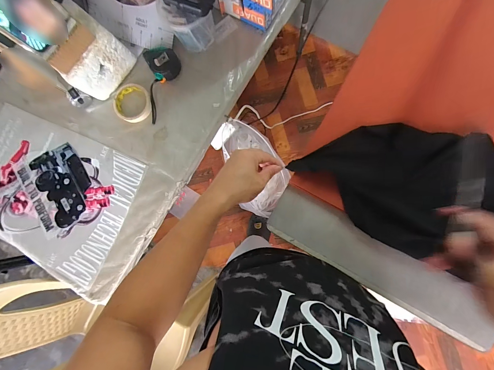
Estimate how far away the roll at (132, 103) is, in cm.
60.1
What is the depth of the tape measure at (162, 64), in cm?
58.9
